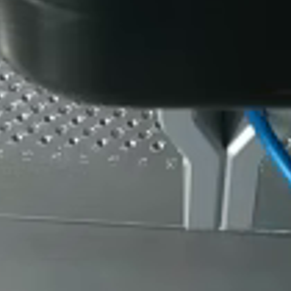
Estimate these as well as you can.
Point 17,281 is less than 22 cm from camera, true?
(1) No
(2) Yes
1
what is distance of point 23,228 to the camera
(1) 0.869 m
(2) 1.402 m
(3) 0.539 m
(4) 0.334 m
3
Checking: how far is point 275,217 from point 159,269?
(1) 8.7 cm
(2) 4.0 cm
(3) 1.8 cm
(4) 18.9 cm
1
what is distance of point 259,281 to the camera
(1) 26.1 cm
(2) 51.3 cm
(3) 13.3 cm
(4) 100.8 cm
2
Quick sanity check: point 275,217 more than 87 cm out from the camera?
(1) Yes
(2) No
2
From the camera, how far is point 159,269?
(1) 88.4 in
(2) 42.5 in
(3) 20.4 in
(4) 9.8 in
3
